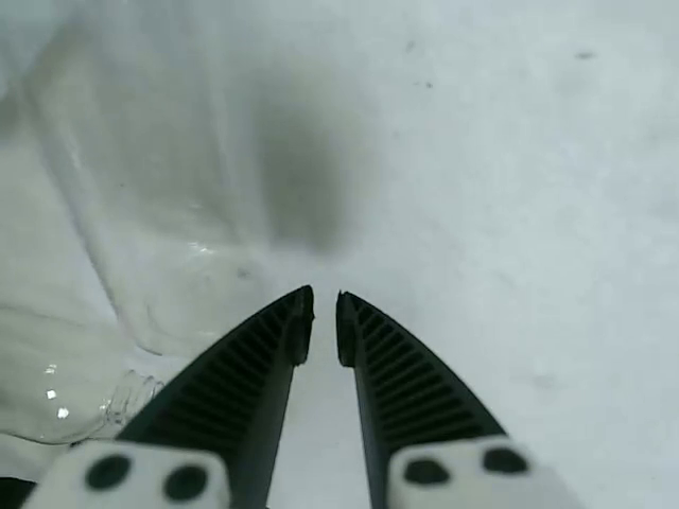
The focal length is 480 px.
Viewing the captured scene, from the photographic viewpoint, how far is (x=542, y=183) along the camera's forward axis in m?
0.113

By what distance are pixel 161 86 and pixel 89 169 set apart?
0.037 meters

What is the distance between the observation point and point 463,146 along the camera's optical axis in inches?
4.37

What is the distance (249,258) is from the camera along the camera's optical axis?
0.468 ft

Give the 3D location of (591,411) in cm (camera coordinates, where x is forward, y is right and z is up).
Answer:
(15.7, 8.0, -5.1)

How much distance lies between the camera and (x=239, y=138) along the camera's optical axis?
0.120 m

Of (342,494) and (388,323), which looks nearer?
(388,323)

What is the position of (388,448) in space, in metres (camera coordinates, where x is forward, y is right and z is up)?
(0.084, 0.007, -0.034)

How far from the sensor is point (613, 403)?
0.502 feet

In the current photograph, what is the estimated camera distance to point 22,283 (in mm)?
168

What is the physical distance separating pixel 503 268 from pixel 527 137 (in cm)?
3.7

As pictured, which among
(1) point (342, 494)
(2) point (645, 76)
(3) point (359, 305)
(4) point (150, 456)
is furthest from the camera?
(1) point (342, 494)

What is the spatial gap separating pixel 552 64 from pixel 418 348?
0.066 meters

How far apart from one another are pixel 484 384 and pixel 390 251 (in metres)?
0.061

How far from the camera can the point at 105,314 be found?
0.170m

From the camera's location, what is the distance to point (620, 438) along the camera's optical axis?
0.162 metres

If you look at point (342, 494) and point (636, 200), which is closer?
point (636, 200)

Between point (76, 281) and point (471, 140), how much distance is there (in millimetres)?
135

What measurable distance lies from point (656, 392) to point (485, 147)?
0.099 metres

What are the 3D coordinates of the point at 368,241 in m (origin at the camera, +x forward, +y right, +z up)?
(0.131, 0.006, 0.004)

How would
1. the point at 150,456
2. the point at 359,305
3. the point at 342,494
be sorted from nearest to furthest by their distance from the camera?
the point at 150,456, the point at 359,305, the point at 342,494

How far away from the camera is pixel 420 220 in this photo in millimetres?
124

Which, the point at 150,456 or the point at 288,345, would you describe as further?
the point at 288,345
